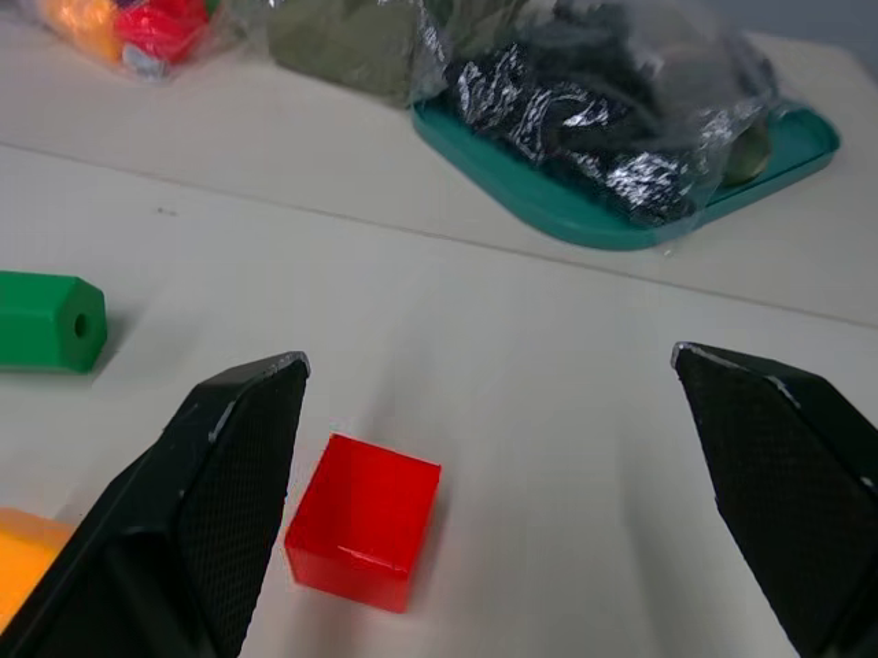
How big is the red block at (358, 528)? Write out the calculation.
Actual size ≈ 3.7 cm
Edges: (338, 595), (383, 448)
Size in pixels = √((383 - 338)² + (595 - 448)²) = 154 px
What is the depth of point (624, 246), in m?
0.255
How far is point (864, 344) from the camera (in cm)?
22.4
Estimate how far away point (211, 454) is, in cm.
6.4
